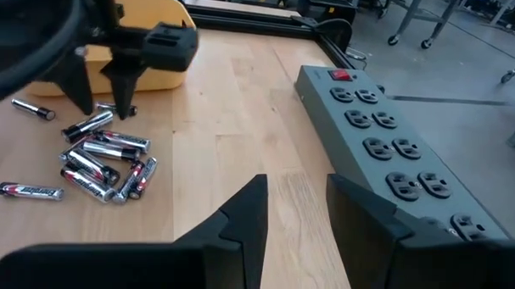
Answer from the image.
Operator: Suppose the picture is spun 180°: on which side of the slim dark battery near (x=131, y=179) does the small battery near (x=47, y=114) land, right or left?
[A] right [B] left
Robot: A
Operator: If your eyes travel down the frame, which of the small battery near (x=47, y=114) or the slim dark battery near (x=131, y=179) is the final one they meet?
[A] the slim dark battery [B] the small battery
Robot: A
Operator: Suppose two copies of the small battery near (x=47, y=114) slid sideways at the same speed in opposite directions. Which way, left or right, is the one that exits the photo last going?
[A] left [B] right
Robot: B
